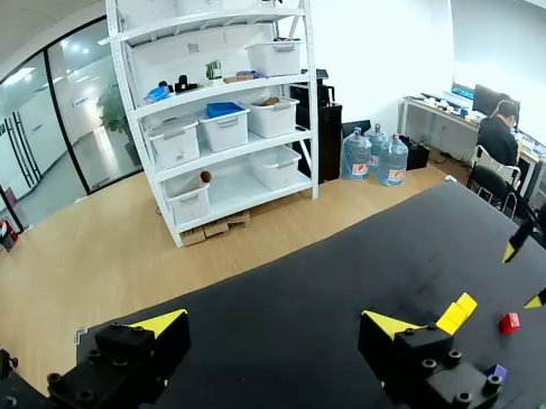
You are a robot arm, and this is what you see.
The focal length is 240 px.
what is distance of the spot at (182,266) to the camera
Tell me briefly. About 1.36 m from the camera.
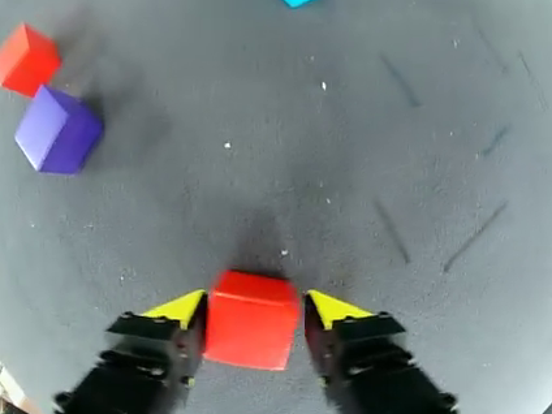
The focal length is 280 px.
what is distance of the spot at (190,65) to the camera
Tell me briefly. About 0.11 m from the camera.
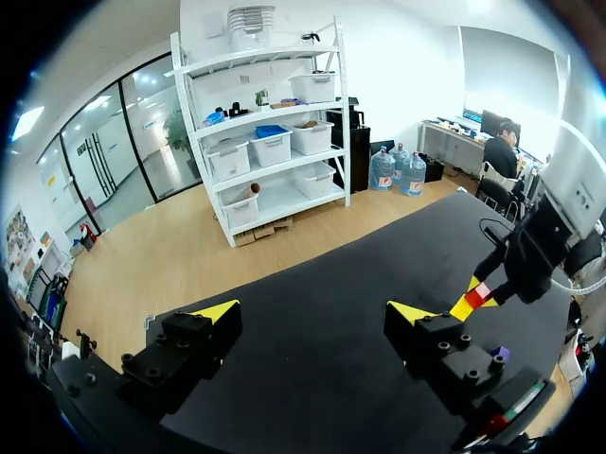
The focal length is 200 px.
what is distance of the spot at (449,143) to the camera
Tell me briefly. About 2.14 m from the camera.
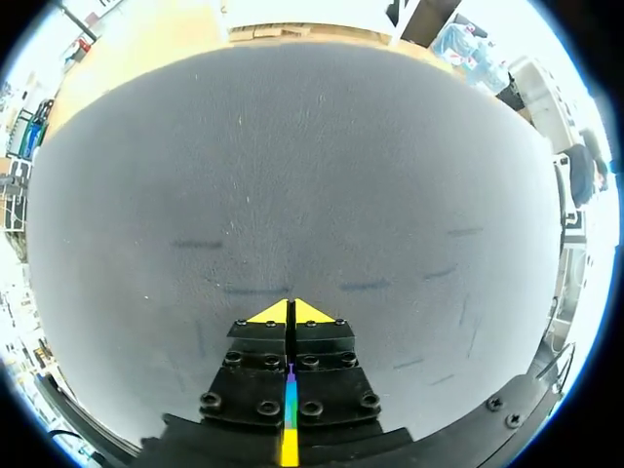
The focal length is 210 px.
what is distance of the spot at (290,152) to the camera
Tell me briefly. About 0.13 m from the camera.
